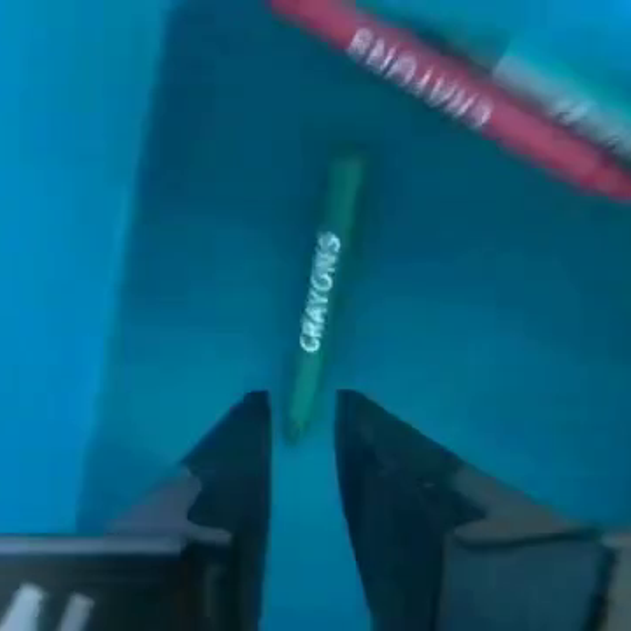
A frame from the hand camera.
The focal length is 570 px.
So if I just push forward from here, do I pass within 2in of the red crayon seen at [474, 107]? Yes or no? no
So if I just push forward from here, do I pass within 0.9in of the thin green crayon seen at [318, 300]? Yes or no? yes
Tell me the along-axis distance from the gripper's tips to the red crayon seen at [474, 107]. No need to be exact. 3cm forward.
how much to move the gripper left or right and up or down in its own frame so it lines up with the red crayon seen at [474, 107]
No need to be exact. 3cm right / 6cm up.
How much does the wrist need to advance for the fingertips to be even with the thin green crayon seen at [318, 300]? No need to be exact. Roughly 4cm.
